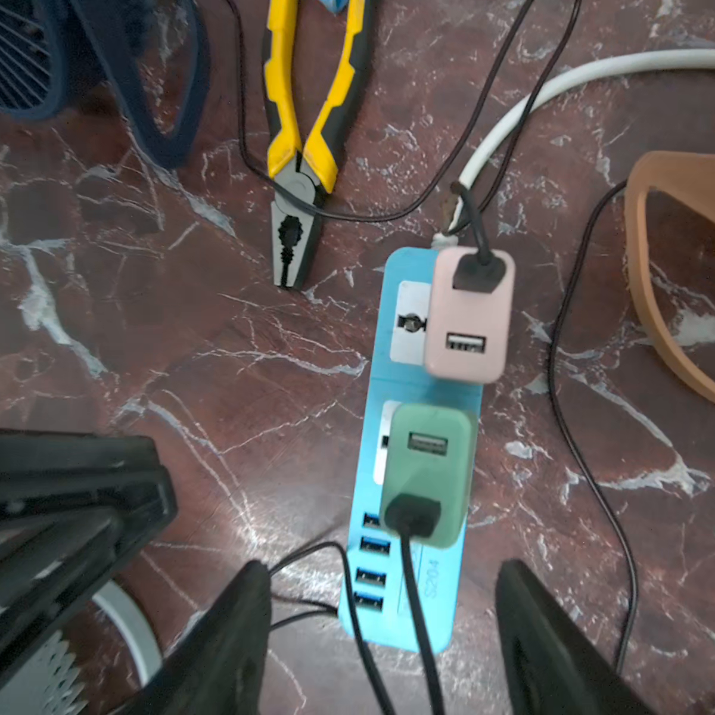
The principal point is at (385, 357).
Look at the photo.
Input: What is the position of the green adapter in mm, measured from the camera along the axes x right, y up, z backward?
Output: (16, -24, -126)
Input: Where would the light-blue power strip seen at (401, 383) be in the camera's coordinate system (x right, y up, z backward)? Give x, y, z in mm.
Output: (8, -12, -174)
